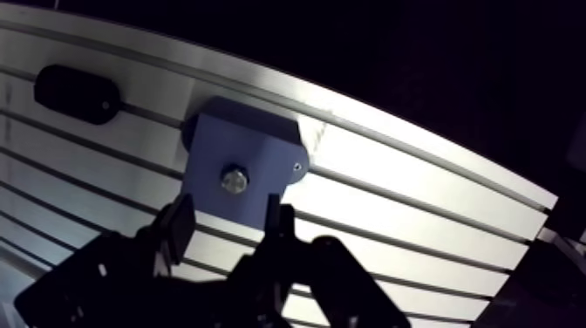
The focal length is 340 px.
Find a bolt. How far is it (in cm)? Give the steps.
Position in the image: (235, 179)
Edges: (221, 181), (248, 181)
Apparent span = 248 - 221 = 27 px
Real span ≈ 1.8 cm
Depth = focal length × real span / apparent span = 340 × 1.8 / 27 = 22.7 cm
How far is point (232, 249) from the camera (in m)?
0.35
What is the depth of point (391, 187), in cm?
31.9
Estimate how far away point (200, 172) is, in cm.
23.6
